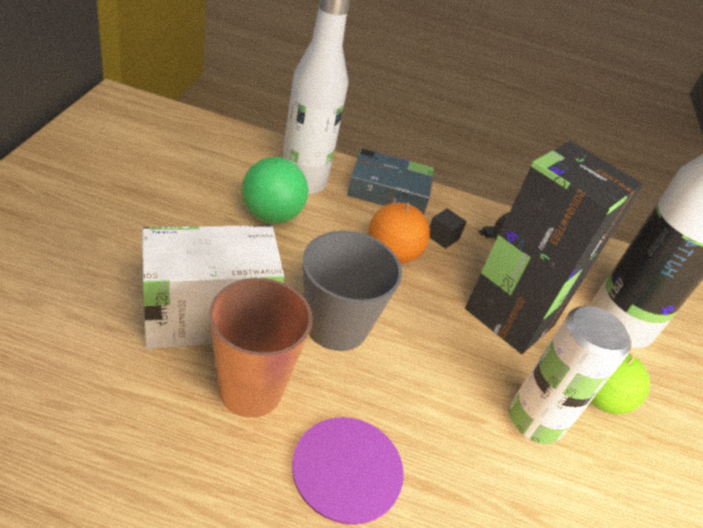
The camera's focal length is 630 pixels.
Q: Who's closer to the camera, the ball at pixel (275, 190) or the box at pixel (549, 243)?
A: box
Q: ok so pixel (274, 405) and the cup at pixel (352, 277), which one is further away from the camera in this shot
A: cup at pixel (352, 277)
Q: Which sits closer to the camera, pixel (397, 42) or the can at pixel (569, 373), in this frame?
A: can at pixel (569, 373)
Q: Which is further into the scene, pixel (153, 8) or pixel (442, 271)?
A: pixel (153, 8)
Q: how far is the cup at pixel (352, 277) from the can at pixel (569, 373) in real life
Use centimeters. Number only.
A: 22.4
